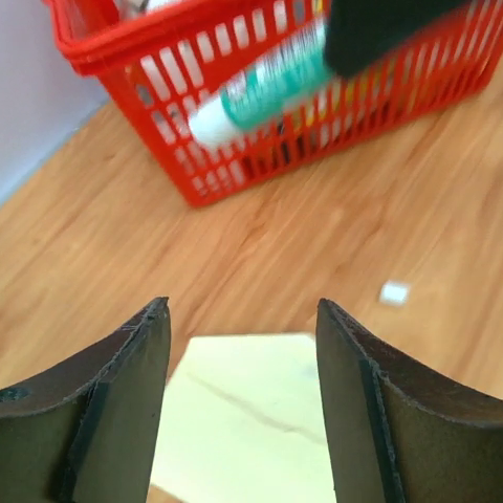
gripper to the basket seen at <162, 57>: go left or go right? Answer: Left.
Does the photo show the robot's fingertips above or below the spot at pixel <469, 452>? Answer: The robot's fingertips appear above the spot at pixel <469, 452> in the photo.
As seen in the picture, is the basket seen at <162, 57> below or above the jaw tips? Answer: The basket seen at <162, 57> appears above the jaw tips in the picture.
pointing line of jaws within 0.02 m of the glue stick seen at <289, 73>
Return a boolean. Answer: False
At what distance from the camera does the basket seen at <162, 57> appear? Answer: The camera is 0.350 m from the basket seen at <162, 57>.
